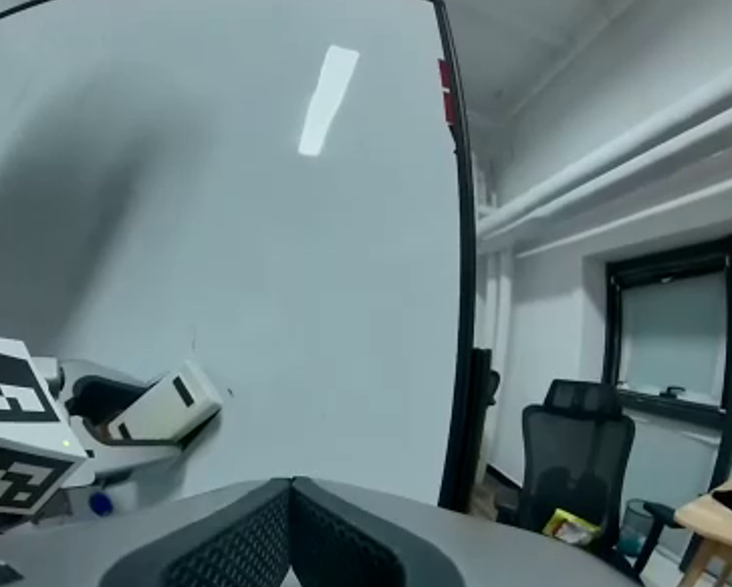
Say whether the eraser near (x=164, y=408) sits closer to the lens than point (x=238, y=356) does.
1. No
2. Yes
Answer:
2
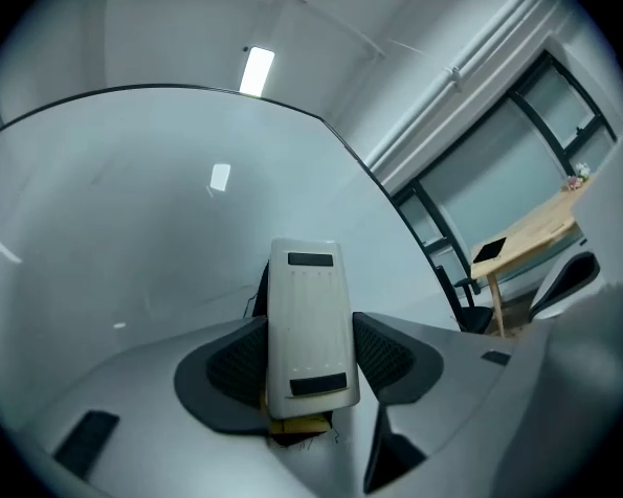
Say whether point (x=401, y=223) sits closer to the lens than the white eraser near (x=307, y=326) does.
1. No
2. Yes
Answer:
1
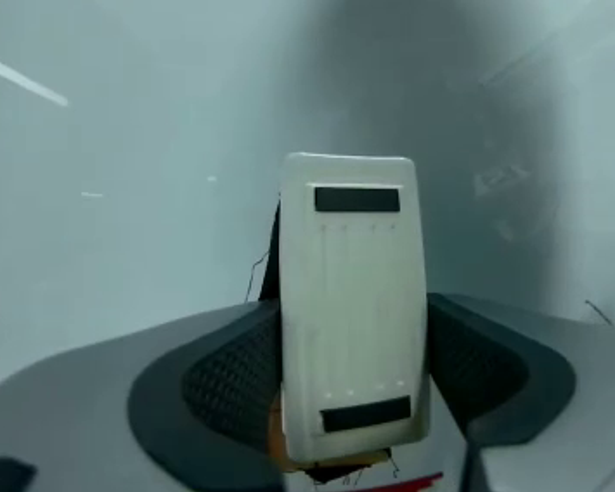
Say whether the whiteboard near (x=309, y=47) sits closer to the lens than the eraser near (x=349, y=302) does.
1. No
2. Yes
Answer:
1
